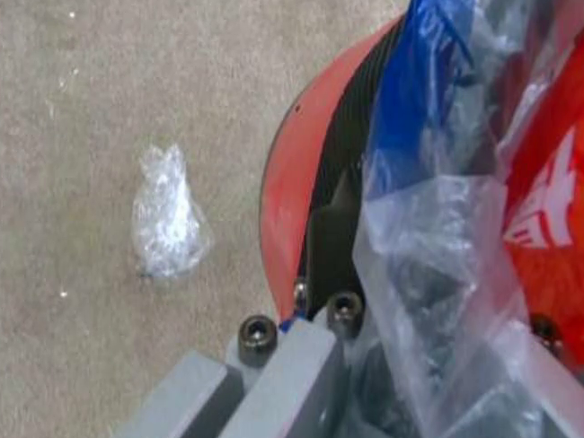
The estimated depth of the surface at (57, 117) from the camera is 50.1 cm.
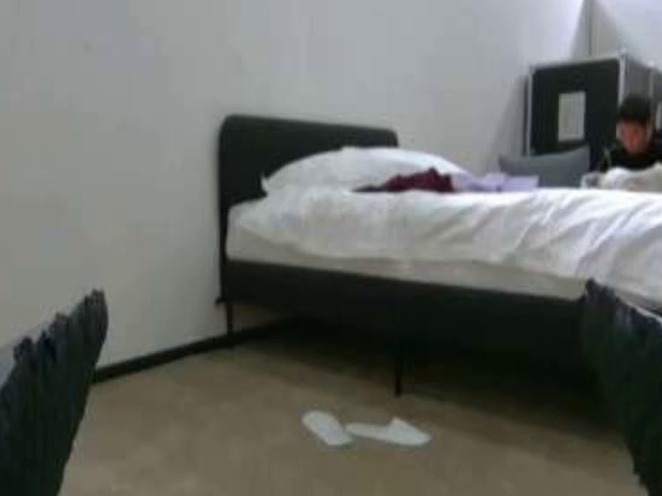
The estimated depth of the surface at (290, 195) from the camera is 257.7 cm.
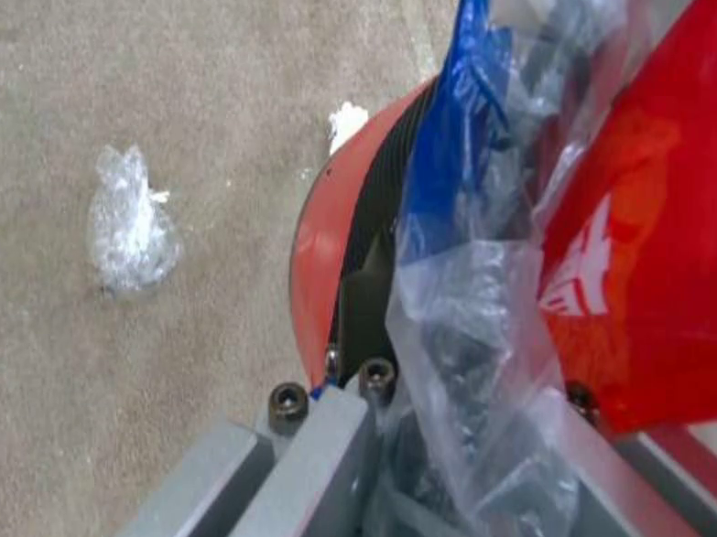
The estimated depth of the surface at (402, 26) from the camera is 74.0 cm.
